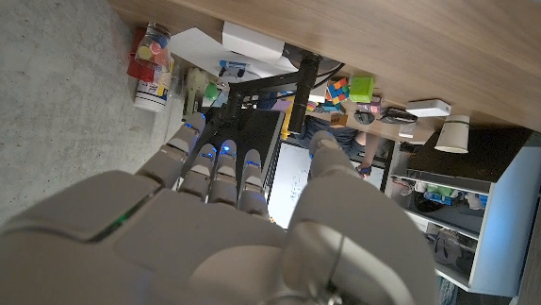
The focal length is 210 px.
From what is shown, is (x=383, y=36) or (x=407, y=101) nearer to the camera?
(x=383, y=36)

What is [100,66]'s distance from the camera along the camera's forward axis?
22.12 inches

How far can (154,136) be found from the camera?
3.633ft

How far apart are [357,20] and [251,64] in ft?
1.395

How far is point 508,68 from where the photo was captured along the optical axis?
370 mm

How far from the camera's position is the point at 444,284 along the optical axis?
5.672 ft

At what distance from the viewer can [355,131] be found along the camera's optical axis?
5.294ft

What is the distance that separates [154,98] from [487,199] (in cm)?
206.7

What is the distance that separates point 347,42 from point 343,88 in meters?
0.252

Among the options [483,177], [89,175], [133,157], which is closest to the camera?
[89,175]

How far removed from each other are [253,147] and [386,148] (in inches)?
80.40

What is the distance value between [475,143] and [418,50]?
598 mm

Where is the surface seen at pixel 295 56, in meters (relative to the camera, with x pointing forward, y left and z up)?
(0.549, -0.064, 0.231)

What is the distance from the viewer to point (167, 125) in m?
1.295

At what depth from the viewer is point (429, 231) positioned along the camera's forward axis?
6.331ft

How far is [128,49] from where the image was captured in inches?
26.78

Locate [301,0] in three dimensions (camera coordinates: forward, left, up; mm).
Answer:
(321, -46, 212)

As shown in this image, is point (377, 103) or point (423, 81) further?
point (377, 103)

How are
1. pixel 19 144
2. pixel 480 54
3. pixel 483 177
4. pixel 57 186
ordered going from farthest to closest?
pixel 483 177, pixel 57 186, pixel 19 144, pixel 480 54

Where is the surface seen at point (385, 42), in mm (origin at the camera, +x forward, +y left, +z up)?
(372, -200, 177)

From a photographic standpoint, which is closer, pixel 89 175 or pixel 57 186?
pixel 57 186

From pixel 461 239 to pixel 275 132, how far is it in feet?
6.337

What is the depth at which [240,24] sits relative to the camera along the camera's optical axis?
0.413 meters
